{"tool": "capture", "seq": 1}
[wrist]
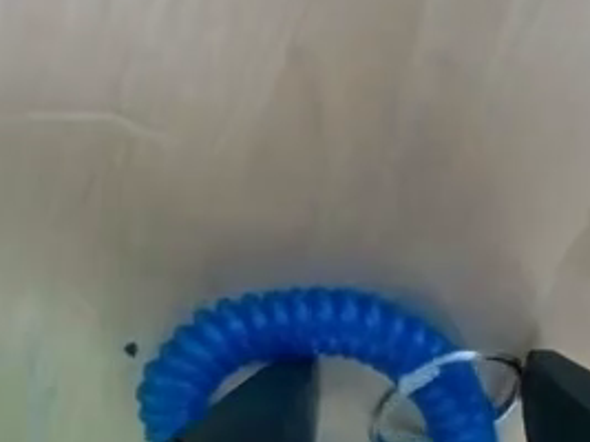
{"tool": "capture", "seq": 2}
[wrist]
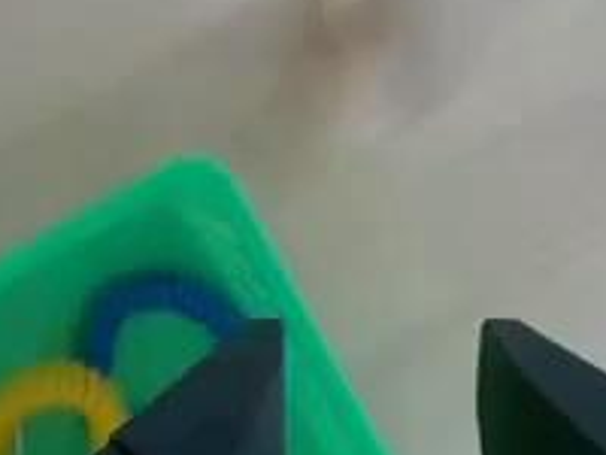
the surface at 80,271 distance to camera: 23.4 cm
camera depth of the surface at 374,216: 24.9 cm
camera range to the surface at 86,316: 23.6 cm
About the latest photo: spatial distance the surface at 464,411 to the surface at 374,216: 6.0 cm
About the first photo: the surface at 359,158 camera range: 9.8 cm
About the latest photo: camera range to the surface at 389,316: 25.5 cm
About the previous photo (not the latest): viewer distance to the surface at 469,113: 9.5 cm
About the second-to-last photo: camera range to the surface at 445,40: 9.2 cm
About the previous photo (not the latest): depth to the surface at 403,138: 9.7 cm
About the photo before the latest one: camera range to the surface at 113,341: 10.7 cm
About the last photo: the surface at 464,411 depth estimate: 26.5 cm
